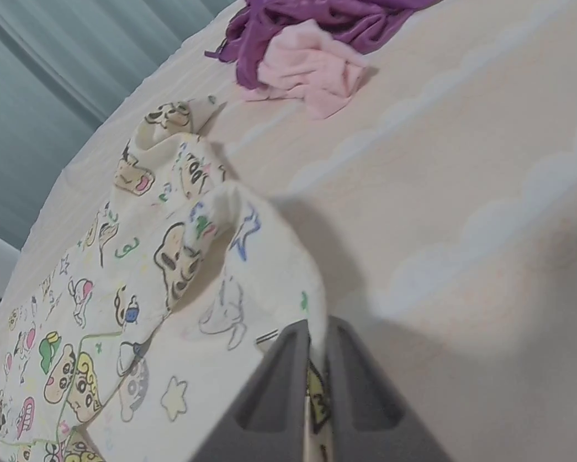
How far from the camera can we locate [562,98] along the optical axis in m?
0.080

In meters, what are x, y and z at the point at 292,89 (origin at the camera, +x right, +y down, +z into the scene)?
(0.002, -0.093, 0.175)

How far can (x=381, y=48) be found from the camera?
16.9cm

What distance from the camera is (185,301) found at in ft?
0.496

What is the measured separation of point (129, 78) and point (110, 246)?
1428 mm

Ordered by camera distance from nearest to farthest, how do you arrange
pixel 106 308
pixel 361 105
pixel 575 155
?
1. pixel 575 155
2. pixel 361 105
3. pixel 106 308

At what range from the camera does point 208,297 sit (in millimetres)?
144

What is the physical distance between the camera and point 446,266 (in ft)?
0.295

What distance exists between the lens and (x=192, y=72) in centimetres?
47.1

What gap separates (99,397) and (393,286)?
19.5 centimetres

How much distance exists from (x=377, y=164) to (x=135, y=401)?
7.29 inches

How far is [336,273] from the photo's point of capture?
0.377ft

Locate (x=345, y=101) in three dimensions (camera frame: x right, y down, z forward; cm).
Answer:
(3.6, -7.9, 16.3)

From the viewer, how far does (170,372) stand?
0.139m

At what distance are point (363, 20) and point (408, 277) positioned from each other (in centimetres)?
17.5

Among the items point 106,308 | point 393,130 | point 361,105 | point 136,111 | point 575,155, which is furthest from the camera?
point 136,111

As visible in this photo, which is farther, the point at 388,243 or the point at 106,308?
the point at 106,308

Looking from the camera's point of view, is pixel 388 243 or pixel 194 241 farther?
pixel 194 241

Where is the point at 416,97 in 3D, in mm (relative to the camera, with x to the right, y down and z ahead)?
(68, -69, 131)

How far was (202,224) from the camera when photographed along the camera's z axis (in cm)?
13.2

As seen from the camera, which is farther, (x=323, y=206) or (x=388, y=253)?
(x=323, y=206)

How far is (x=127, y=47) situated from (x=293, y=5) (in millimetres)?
1439

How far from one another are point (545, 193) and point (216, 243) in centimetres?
14.7
